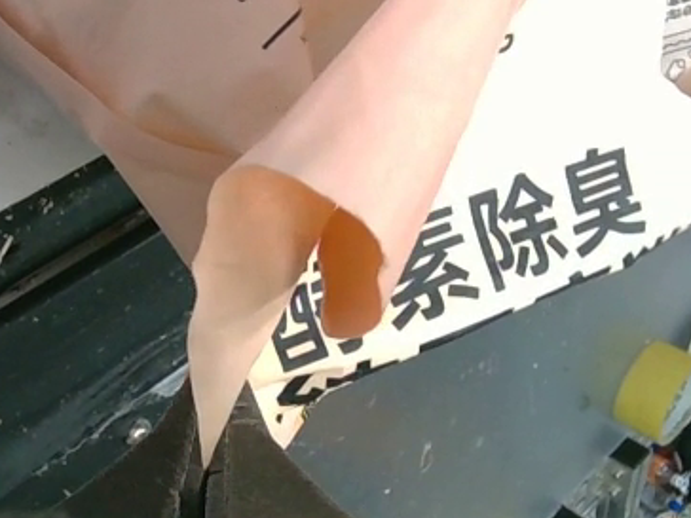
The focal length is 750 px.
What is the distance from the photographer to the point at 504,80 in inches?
6.52

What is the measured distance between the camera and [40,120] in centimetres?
21.7

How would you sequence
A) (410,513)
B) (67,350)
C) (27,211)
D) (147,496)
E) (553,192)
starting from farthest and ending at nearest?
(410,513) → (67,350) → (27,211) → (553,192) → (147,496)

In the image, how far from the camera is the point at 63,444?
26.7 cm

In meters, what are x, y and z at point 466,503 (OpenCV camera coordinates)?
(0.090, 0.185, 0.567)

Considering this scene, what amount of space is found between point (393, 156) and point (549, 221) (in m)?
0.08

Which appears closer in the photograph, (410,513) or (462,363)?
(462,363)

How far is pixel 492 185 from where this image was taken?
0.17 meters

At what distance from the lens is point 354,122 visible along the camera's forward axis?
0.334ft

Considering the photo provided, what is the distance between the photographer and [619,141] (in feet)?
0.61

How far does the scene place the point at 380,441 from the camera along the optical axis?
0.44m

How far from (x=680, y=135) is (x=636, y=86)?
19mm

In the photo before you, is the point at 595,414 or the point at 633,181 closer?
the point at 633,181

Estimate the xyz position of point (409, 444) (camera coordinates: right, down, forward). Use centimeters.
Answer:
(3.8, 11.5, 46.2)

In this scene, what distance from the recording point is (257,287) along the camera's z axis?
104 millimetres

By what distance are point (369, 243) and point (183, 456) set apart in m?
0.04

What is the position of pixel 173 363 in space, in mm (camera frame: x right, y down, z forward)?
(-69, 42, 293)

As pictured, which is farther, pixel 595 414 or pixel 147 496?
pixel 595 414

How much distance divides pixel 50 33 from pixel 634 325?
1.987 ft

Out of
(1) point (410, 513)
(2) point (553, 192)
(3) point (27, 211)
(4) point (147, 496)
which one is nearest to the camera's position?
(4) point (147, 496)

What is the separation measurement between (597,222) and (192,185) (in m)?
0.10

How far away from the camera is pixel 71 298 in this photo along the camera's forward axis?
0.817 ft
